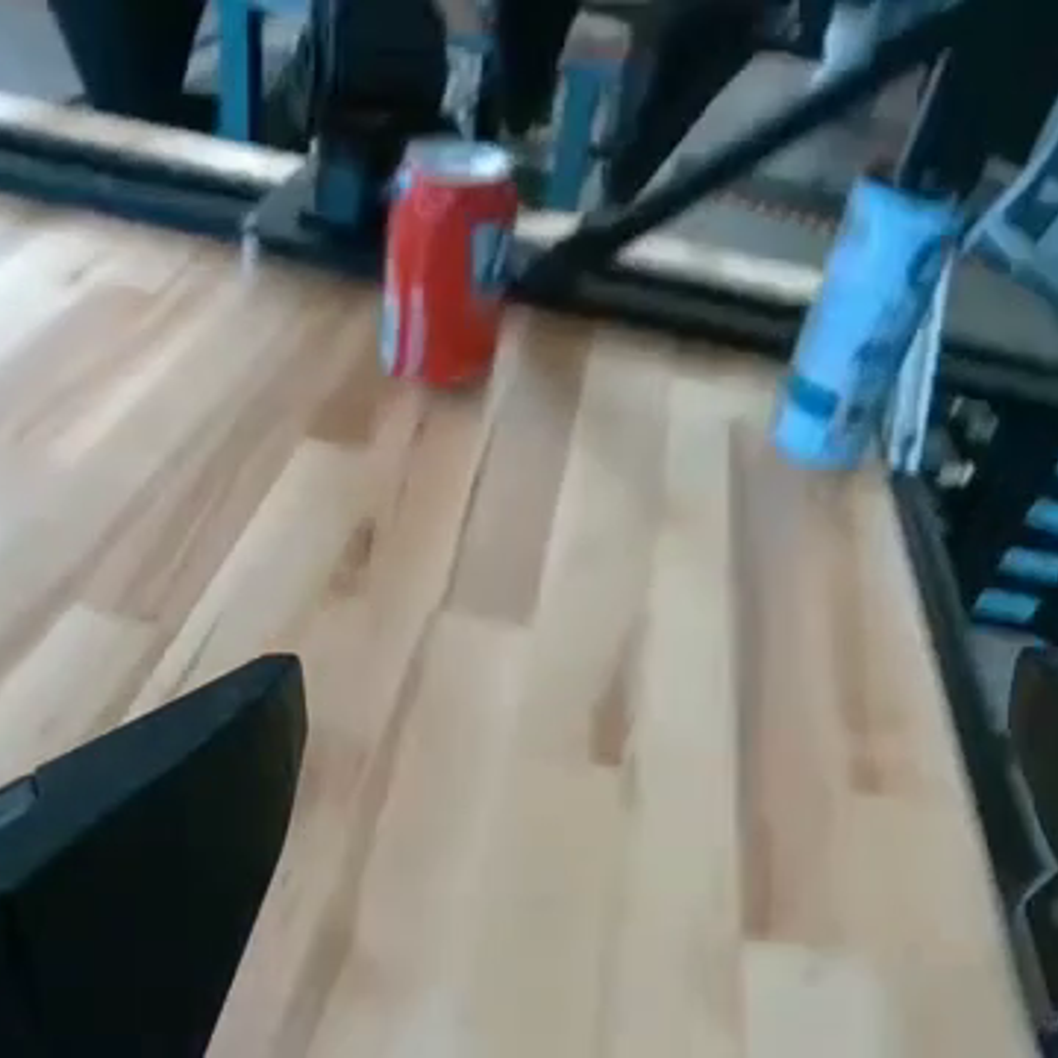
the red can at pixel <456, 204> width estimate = 6.0 centimetres
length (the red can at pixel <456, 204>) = 12.9 centimetres
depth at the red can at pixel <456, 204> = 47.4 centimetres
